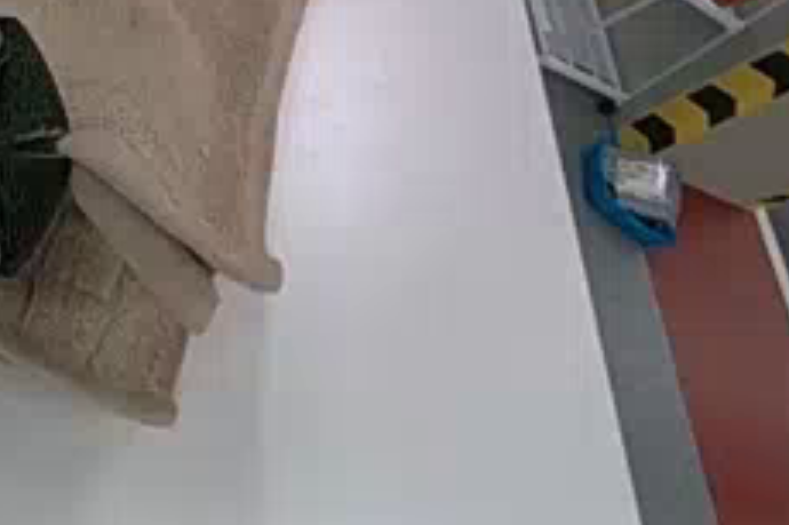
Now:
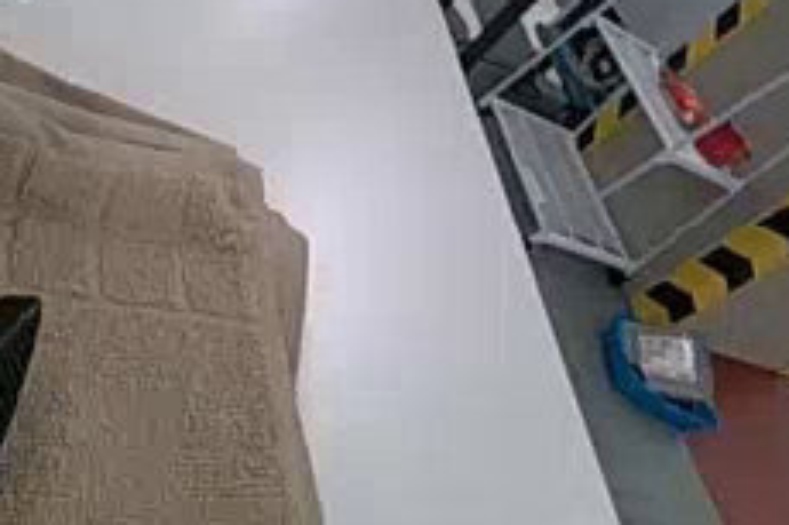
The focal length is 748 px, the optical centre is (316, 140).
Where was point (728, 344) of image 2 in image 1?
[700, 177]
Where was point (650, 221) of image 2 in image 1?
[647, 54]
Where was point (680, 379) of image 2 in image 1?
[651, 199]
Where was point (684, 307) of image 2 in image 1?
[665, 138]
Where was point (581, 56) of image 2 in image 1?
out of view
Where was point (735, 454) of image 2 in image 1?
[687, 270]
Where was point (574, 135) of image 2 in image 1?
out of view
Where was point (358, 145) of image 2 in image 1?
out of view
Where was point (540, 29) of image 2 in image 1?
out of view
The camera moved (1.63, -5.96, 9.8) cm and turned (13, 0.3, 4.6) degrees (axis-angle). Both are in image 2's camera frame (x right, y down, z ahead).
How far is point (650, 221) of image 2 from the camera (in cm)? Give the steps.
Same point in image 1: (647, 54)
Lens distortion: small
Without the rotation = (647, 54) rotated by (-13, -0.3, -4.6) degrees = (640, 198)
Parallax in y = 198 - 221 = -23 px
Pixels from centre = 198 - 140 = 58 px
Depth = (focal length × move down - pixels from centre × move ahead) / parallax = (748 × (-5.96) - 58 × 9.8) / (-23) = (-4458.08 - 568.4) / (-23) = -5026.48 / (-23) = 218.5 cm
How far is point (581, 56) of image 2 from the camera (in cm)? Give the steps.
Same point in image 1: out of view, so can't triangulate
Depth by eye ≈ 273.0 cm
